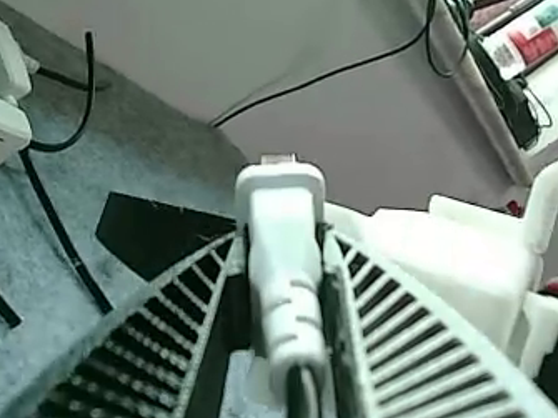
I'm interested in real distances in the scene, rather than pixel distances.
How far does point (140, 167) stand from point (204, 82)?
0.869 ft

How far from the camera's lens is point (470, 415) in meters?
0.09

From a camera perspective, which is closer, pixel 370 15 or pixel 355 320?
pixel 355 320

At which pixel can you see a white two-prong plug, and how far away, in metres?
(279,209), 0.131 metres

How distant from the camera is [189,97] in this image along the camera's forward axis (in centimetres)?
77.0

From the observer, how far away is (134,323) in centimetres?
10.7

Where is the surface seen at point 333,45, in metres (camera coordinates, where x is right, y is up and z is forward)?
(0.062, 0.185, 0.838)

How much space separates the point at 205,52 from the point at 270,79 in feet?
0.39

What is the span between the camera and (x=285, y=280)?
119 mm

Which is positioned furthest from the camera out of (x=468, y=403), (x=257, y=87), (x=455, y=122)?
(x=455, y=122)

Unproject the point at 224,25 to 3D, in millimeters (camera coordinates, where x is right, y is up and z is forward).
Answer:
(-52, 174, 703)

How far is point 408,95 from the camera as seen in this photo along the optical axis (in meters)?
0.96

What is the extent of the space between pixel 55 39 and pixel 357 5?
37.1 cm

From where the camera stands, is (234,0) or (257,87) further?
(257,87)

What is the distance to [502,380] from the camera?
0.09 meters

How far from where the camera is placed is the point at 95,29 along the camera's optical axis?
62.1 centimetres

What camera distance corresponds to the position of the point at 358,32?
0.84 metres

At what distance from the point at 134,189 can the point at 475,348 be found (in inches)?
16.00
